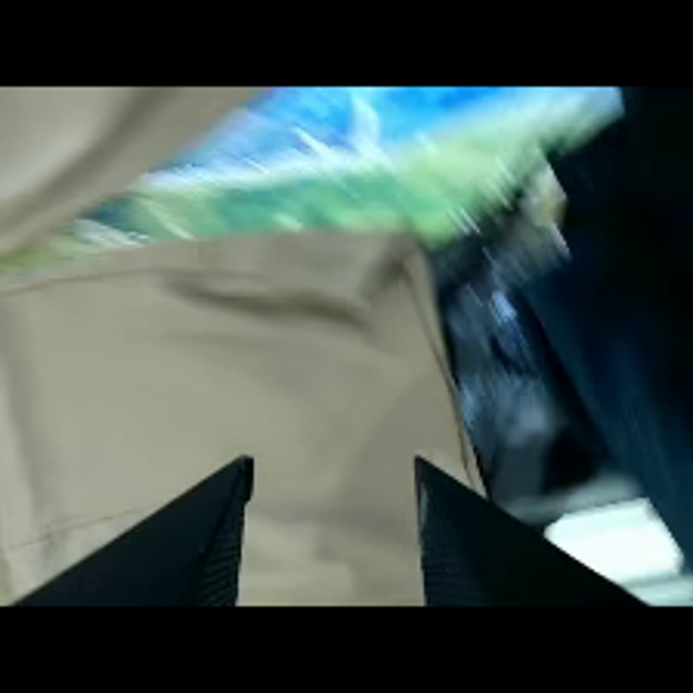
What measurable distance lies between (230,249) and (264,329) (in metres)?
0.055

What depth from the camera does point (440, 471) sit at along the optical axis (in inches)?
6.20

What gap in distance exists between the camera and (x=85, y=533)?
18.08 inches

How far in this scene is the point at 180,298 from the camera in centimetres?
46.2

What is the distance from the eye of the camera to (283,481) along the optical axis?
43.7 cm

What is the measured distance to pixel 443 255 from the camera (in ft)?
1.349

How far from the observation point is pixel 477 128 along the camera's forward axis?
1.314 ft

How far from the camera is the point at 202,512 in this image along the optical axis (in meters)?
0.132

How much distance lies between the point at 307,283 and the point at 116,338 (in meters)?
0.136

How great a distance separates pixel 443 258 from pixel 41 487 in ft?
0.966

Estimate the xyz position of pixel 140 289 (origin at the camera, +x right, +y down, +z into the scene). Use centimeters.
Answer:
(-10.7, -6.4, 47.1)

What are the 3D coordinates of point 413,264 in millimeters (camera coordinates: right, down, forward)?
(65, -71, 417)

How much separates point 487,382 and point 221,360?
16.4 centimetres

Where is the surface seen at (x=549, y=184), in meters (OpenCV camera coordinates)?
(0.134, -0.109, 0.385)

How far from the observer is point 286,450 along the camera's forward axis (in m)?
0.437

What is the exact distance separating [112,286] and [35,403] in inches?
3.71

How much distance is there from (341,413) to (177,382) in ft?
0.357

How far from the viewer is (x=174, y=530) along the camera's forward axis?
124 millimetres
